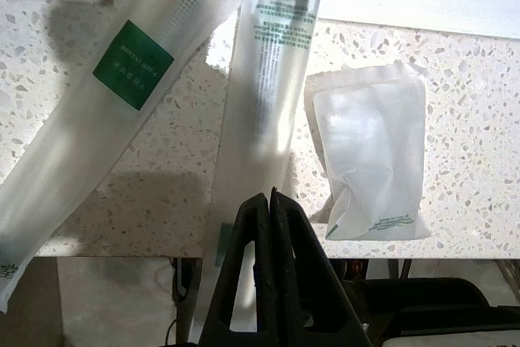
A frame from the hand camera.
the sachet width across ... 54 millimetres
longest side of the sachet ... 86 millimetres
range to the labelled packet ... 182 millimetres
